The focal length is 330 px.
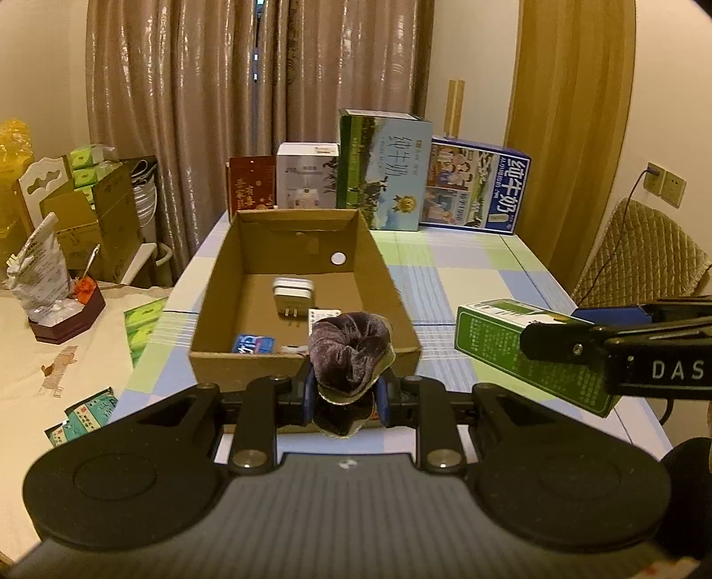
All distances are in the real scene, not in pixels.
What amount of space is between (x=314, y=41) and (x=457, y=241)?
1207 millimetres

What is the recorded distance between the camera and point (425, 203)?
800 millimetres

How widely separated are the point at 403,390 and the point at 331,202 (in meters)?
0.676

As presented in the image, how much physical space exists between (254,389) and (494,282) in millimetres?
640

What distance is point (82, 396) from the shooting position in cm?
59.2

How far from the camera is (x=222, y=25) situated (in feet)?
3.727

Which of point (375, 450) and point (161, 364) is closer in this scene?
point (375, 450)

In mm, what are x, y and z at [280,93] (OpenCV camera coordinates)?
(-316, -884, 1359)

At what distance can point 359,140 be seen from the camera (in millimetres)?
660

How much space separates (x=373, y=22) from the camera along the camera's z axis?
122.5 cm

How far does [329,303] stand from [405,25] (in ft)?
4.773

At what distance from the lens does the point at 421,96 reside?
1.430 m

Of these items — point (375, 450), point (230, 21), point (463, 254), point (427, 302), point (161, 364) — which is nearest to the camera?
point (375, 450)

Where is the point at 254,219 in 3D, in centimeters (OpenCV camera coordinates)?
(-15.8, -10.7, 54.0)

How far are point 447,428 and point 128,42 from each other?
79.25 inches

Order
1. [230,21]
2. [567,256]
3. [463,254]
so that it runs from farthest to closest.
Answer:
[230,21], [567,256], [463,254]

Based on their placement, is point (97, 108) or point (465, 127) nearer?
point (465, 127)

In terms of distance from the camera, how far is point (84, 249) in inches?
35.78

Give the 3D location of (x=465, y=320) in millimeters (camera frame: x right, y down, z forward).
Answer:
(72, 23, 193)

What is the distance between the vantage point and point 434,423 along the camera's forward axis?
0.075 metres

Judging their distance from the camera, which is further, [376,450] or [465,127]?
[465,127]

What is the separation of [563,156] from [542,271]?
42.5 cm

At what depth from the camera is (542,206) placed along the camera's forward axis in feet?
2.954
